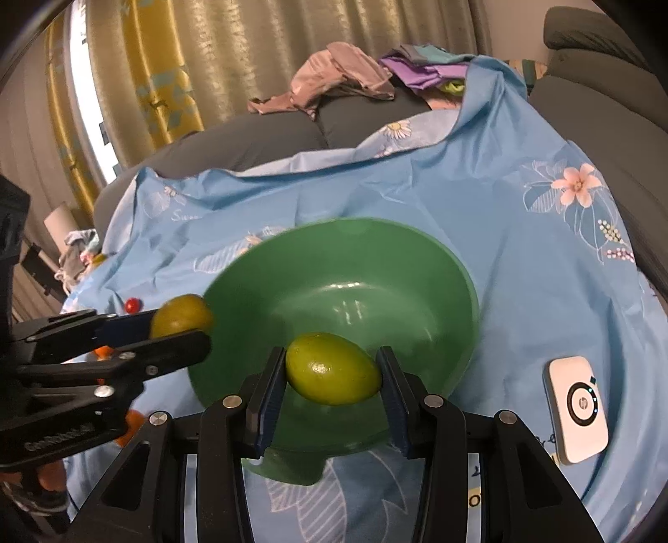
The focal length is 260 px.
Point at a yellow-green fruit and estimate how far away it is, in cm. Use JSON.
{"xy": [328, 368], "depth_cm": 9.7}
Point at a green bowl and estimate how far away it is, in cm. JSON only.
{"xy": [370, 281], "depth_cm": 25.4}
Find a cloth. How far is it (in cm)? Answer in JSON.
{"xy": [339, 70], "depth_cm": 43.3}
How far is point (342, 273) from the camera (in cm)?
26.1
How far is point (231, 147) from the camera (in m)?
0.517
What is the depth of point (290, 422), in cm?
16.7
